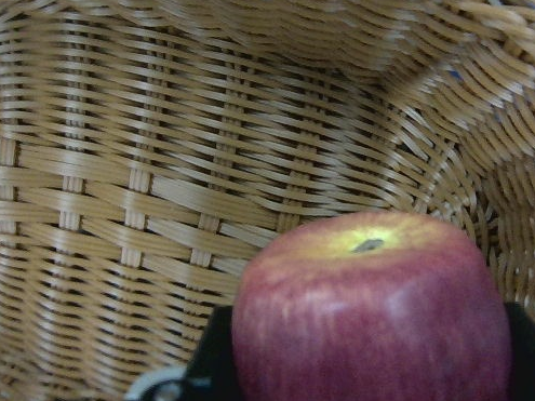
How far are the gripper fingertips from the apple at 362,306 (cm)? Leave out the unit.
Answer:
5.0
